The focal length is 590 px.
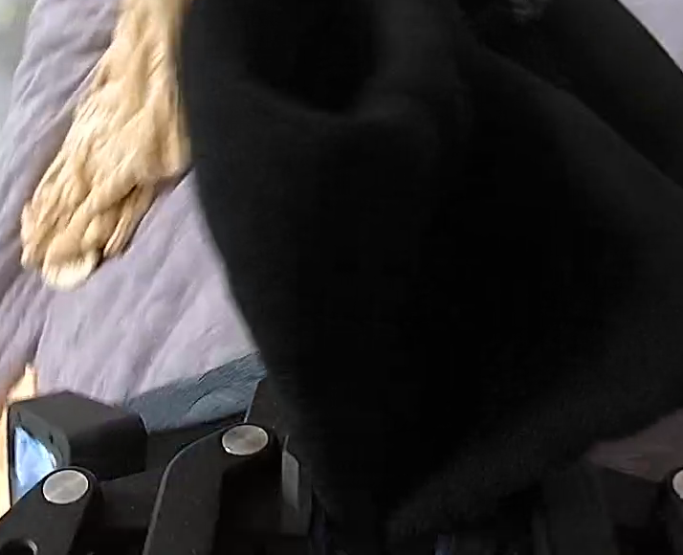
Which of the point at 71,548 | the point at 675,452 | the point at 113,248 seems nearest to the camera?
the point at 71,548

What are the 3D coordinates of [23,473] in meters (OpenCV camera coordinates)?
(-0.126, 0.083, 0.204)

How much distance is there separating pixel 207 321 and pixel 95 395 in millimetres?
210

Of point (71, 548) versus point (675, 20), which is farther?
point (675, 20)

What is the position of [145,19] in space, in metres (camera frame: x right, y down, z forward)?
(-0.195, -0.243, 0.512)

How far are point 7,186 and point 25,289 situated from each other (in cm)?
20.1

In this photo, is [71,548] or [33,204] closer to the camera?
[71,548]

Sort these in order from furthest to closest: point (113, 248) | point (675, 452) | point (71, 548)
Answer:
point (113, 248) → point (675, 452) → point (71, 548)

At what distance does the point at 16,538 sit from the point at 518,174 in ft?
0.283

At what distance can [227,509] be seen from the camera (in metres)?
0.076

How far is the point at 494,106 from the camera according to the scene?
0.080 meters

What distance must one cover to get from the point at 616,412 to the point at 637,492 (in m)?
0.014

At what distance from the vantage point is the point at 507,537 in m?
0.075

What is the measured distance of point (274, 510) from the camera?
80 mm

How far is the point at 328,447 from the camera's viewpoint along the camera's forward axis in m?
0.081

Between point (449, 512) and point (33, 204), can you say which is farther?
point (33, 204)

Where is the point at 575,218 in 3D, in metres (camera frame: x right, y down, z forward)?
(0.033, -0.008, 0.079)

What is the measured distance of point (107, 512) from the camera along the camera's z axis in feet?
0.248

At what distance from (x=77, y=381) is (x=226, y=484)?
588 millimetres

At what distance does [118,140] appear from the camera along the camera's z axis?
1.930 ft

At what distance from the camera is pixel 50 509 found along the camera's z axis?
6.9 cm

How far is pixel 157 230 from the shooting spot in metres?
0.525

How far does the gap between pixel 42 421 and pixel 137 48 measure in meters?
0.429
